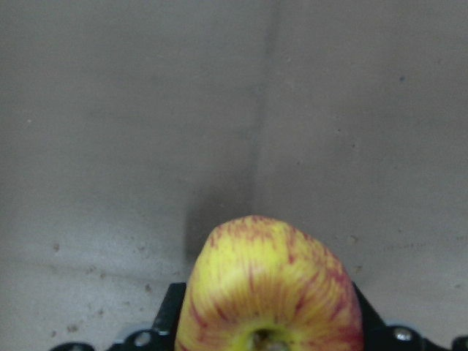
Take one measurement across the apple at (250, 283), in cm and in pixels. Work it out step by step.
True size ≈ 5.6 cm
Endpoints: (188, 283), (351, 283)
Size in pixels = 351 − 188 = 163 px
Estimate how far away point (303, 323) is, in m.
0.106
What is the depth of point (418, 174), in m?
0.153
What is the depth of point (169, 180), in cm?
15.3
